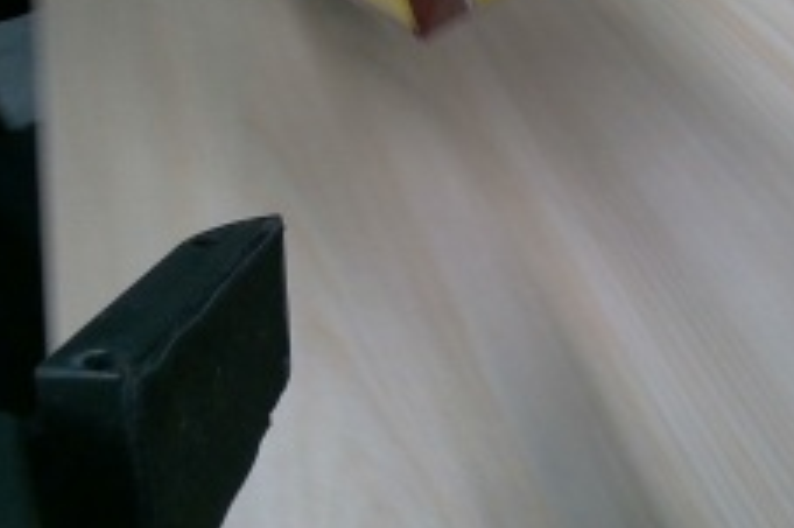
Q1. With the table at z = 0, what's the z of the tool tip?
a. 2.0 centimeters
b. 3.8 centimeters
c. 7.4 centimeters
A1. c.

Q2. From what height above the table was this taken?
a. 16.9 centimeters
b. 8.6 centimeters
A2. a.

